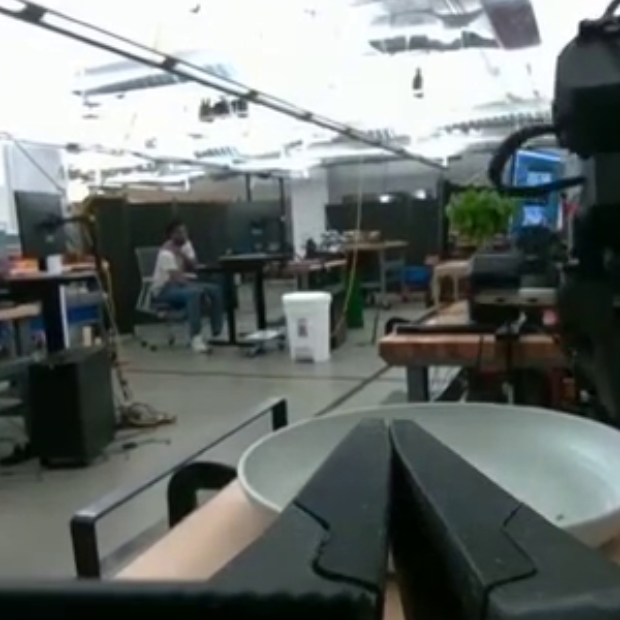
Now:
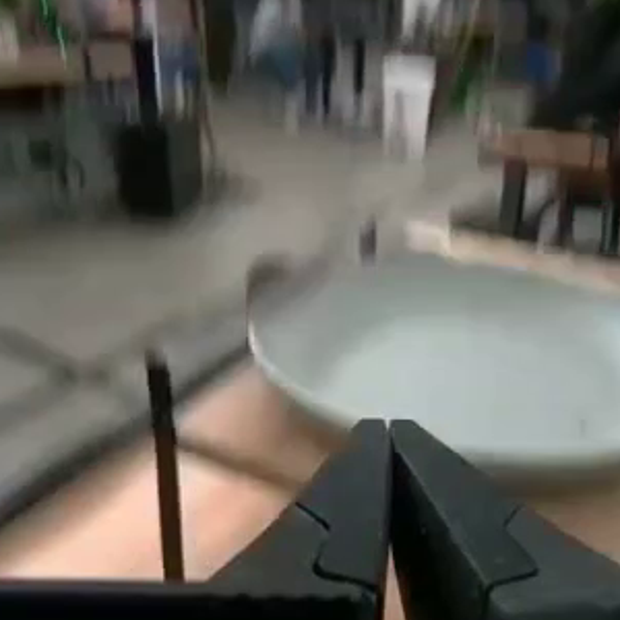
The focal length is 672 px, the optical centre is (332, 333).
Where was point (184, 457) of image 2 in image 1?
hidden
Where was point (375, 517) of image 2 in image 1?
on the gripper
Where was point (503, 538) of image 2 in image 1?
on the gripper
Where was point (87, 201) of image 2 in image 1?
out of view
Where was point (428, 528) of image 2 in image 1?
on the gripper
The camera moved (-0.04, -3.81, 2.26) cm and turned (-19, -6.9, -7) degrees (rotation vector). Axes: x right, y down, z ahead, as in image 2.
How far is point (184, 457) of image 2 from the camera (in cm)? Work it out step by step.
Same point in image 1: hidden, so can't triangulate
Depth by eye ≈ 27.0 cm
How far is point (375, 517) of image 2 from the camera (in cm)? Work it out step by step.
Same point in image 1: it moves with the camera, so can't triangulate
Depth by eye ≈ 7.1 cm
